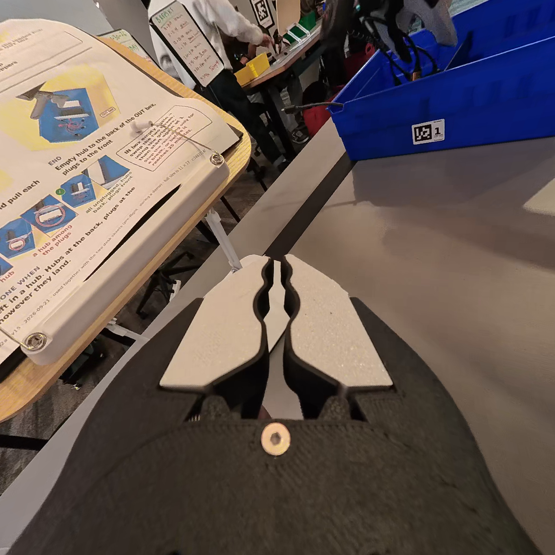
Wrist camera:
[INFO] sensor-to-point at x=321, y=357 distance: 70 millimeters.
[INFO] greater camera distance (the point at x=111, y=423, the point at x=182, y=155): The point at x=182, y=155.
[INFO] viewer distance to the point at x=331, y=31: 296 millimeters.
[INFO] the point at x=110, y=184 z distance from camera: 202 millimeters.
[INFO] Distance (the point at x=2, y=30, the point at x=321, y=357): 476 millimeters.
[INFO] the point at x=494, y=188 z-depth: 266 millimeters.
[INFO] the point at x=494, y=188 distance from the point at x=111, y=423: 382 millimeters.
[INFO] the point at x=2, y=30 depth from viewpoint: 259 millimeters.
